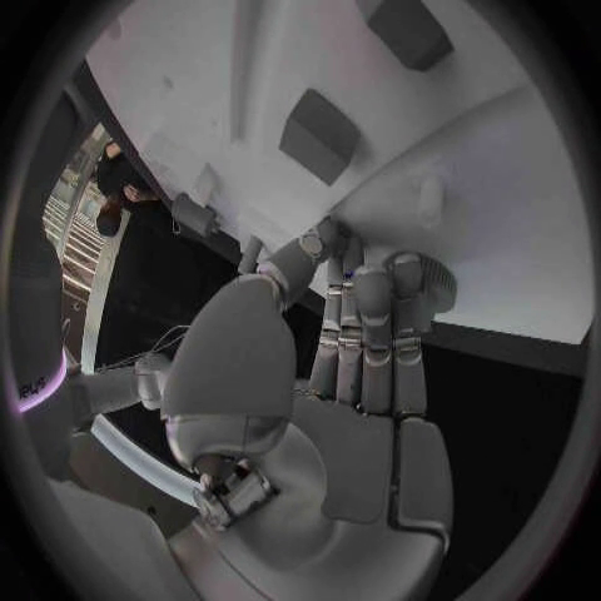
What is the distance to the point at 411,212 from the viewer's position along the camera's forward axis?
7.3 centimetres

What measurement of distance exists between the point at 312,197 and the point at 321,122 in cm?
5.4

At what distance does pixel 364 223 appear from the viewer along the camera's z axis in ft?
0.329

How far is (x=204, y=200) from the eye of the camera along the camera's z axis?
0.465ft

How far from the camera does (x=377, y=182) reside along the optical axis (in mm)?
69

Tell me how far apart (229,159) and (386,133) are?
0.338ft

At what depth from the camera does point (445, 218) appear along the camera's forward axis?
6.2cm

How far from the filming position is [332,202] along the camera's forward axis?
0.291 feet

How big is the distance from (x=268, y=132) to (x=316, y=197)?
0.135 ft

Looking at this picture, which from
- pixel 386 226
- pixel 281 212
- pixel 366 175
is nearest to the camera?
pixel 366 175

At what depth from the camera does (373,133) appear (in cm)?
4.4

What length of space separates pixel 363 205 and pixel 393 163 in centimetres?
3.2

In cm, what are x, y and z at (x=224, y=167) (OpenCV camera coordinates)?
(-6.1, -8.3, 10.7)

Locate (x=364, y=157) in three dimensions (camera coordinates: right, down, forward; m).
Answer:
(0.024, -0.044, 0.054)

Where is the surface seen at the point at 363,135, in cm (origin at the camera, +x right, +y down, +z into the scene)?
(2.1, -4.6, 4.6)

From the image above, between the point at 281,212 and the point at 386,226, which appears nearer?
the point at 386,226

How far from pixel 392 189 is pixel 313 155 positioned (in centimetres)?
4.7

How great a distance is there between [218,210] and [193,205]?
0.034 m

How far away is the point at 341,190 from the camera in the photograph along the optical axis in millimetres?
77

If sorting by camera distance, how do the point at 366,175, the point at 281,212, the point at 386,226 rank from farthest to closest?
the point at 281,212 → the point at 386,226 → the point at 366,175

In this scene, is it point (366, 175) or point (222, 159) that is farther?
point (222, 159)

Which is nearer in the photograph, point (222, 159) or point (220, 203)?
point (222, 159)

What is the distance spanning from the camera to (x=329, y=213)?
109 mm
